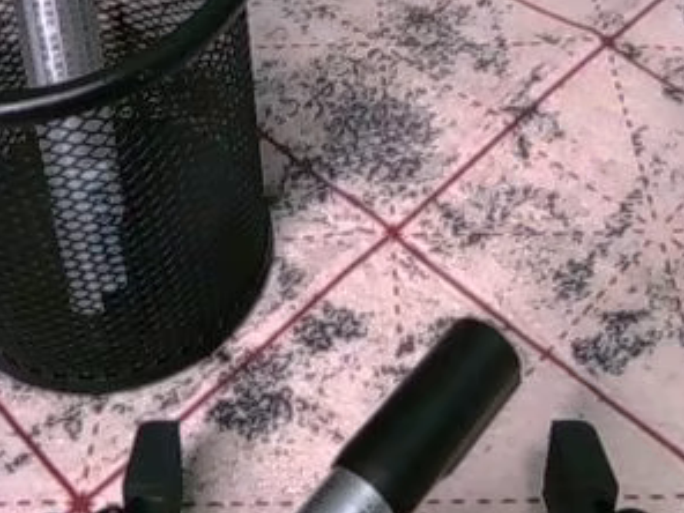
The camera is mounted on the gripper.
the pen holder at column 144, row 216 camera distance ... 17.7cm.
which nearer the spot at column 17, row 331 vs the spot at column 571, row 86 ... The spot at column 17, row 331.
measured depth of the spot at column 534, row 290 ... 23.4cm.
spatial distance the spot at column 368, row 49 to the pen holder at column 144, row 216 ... 13.1cm.
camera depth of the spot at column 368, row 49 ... 28.5cm.
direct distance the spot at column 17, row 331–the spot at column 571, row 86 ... 17.4cm.
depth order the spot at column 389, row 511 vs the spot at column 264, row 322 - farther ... The spot at column 264, row 322.
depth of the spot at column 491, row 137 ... 26.4cm.
